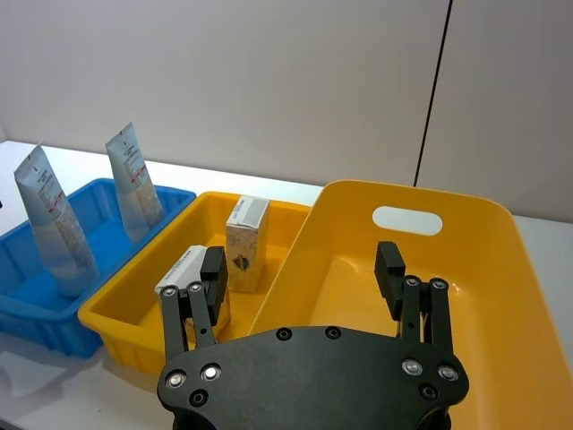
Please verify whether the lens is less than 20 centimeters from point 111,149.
no
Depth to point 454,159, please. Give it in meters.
approximately 0.560 meters
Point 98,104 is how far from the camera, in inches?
approximately 27.1 inches
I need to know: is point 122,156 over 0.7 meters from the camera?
no
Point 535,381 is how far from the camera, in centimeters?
approximately 25.7 centimeters
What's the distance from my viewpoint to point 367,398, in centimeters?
approximately 9.8 centimeters
